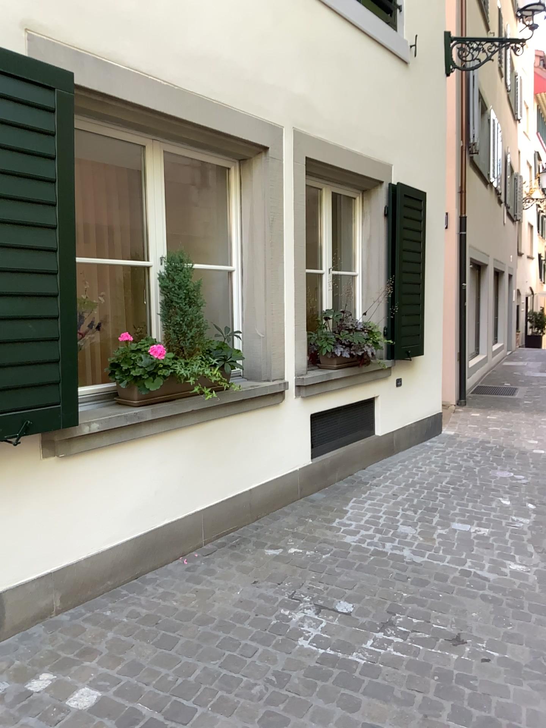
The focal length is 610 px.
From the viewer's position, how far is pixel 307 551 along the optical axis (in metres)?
3.46

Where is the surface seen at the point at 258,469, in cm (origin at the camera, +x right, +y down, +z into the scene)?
(-10, 71, 401)

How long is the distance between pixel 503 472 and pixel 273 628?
295 centimetres

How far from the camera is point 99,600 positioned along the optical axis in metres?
2.87

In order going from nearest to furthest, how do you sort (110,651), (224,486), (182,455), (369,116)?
(110,651) → (182,455) → (224,486) → (369,116)

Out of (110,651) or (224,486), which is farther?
(224,486)

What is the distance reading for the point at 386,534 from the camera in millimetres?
3727

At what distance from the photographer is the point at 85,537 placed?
2902mm

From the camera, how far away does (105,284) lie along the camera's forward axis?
4324 mm

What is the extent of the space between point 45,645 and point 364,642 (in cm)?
133

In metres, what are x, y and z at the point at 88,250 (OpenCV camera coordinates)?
(-1.29, -0.78, 4.23)

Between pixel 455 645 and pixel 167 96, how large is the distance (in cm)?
298

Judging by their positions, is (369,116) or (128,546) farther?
(369,116)

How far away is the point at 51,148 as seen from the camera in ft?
8.07

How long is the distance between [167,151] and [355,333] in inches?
85.9

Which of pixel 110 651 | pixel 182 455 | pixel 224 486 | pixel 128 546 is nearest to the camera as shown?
pixel 110 651

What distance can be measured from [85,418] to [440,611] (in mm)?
1919

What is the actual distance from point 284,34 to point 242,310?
1819mm

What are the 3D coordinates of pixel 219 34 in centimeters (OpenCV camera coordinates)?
(-31, -186, 345)

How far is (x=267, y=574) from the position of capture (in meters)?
3.17

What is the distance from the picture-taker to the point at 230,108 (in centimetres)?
359

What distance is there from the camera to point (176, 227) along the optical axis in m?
4.24

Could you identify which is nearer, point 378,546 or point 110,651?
point 110,651
